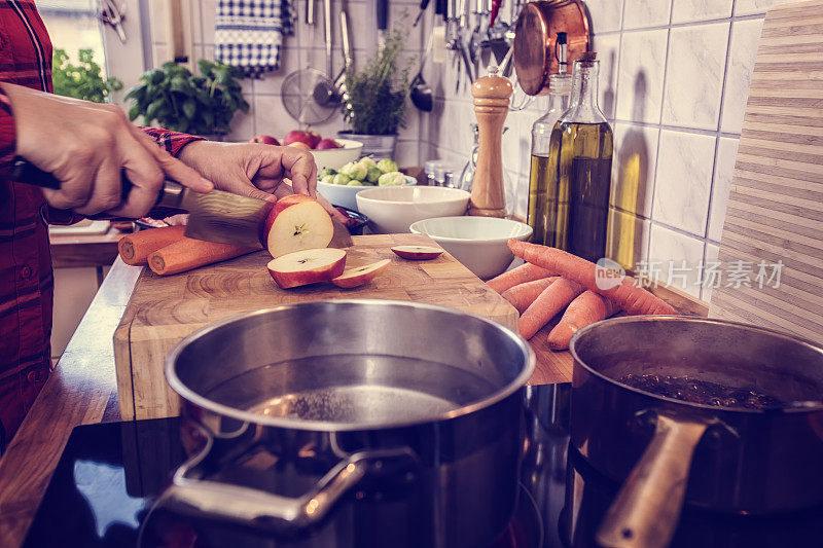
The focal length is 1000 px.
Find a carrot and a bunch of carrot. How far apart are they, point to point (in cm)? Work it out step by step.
Carrot: at (588, 281), depth ≈ 105.9 cm
Bunch of carrot: at (567, 293), depth ≈ 106.4 cm
Difference in the image plane ≈ 2.6 cm
Depth difference = 106.4 − 105.9 = 0.5 cm
Distance = √(difference in the image plane² + depth difference²) = √(2.6² + 0.5²) = 2.6 cm
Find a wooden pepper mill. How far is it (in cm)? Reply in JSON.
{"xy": [490, 145], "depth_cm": 138.1}
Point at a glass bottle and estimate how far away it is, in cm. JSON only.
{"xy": [579, 170], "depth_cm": 118.7}
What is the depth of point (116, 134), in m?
0.826
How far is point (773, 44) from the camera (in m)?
0.937
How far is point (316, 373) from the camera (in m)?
0.792
